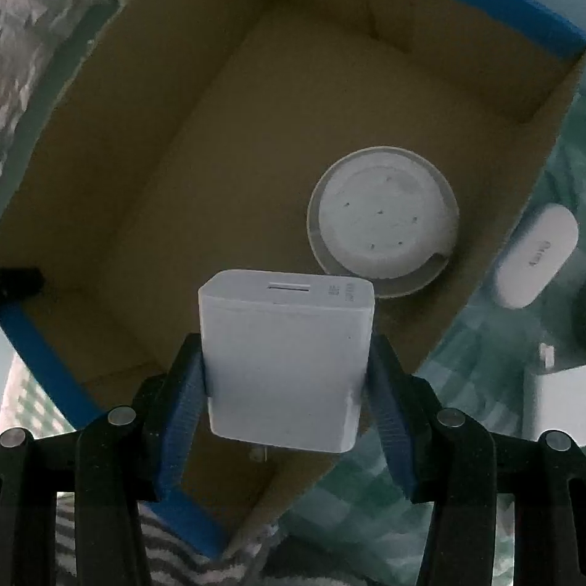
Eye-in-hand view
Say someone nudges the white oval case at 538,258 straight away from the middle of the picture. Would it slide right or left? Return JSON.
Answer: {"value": "right"}
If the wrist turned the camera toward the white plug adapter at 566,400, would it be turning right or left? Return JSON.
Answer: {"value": "right"}
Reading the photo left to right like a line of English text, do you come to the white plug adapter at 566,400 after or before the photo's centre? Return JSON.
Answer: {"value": "after"}
